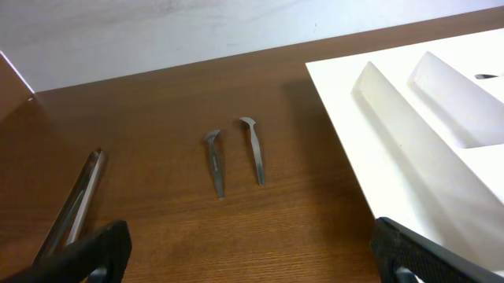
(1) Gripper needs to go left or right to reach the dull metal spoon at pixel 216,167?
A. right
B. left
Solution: B
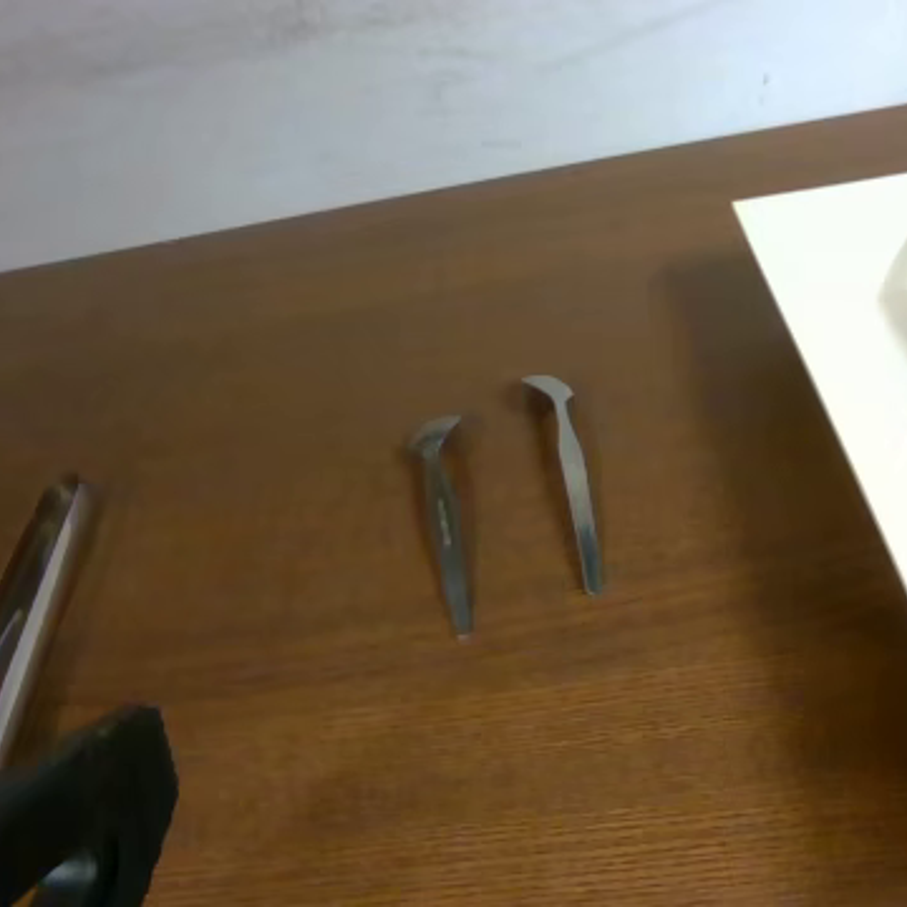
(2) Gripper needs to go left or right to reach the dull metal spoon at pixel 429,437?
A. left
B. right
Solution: A
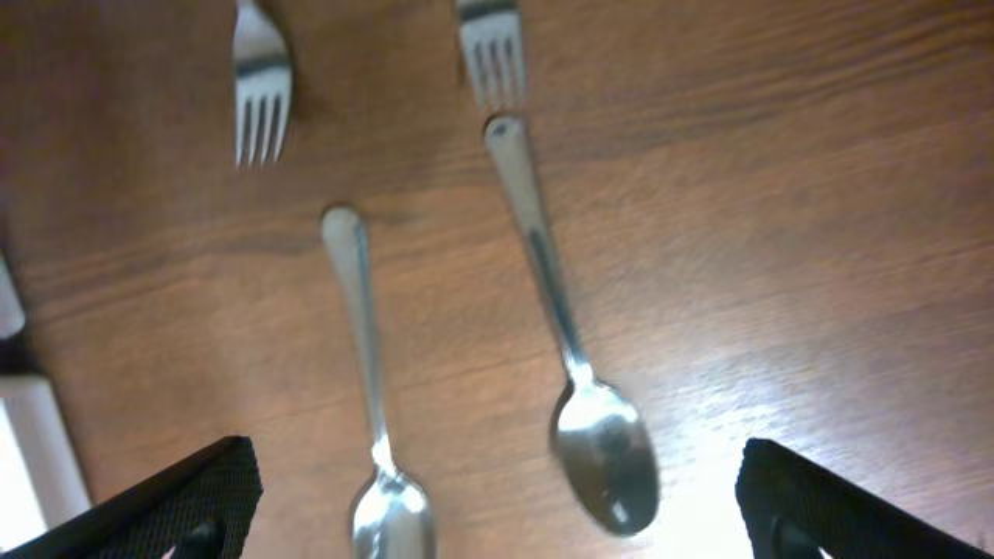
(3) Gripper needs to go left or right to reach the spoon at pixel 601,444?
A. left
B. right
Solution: B
